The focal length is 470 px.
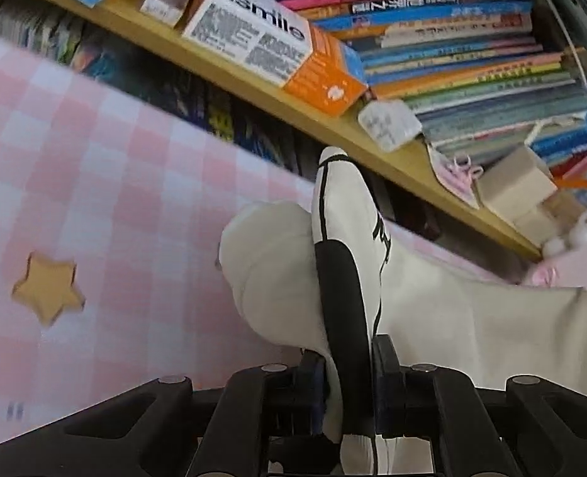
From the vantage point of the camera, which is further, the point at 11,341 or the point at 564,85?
the point at 564,85

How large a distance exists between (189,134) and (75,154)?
0.296ft

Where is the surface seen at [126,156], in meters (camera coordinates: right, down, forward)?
(-0.102, -0.049, 0.271)

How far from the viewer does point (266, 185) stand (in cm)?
33.5

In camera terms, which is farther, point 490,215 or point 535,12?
point 490,215

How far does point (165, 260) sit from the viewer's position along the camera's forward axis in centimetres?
24.8

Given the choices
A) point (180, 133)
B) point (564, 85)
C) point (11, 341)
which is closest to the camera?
point (11, 341)

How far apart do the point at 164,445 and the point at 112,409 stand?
1.3cm

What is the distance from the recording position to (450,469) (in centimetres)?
6.2

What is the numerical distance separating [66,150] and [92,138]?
0.88 inches

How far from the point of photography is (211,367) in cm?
22.8

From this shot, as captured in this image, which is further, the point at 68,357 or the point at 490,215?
the point at 490,215

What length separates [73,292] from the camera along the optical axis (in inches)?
8.06

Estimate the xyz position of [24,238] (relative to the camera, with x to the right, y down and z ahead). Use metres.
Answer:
(-0.131, 0.000, 0.202)

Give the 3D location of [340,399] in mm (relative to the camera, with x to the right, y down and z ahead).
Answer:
(12, 42, 117)

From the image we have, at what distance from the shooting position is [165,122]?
1.010ft

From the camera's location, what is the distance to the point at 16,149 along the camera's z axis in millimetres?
222

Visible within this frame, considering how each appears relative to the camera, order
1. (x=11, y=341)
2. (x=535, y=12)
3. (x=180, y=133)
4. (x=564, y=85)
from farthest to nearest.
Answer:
(x=564, y=85)
(x=535, y=12)
(x=180, y=133)
(x=11, y=341)

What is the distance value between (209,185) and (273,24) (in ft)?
0.401

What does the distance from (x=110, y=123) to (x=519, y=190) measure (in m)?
0.400

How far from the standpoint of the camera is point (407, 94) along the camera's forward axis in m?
0.418

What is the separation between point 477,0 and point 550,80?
136 millimetres

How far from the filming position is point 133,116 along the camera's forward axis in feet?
0.956
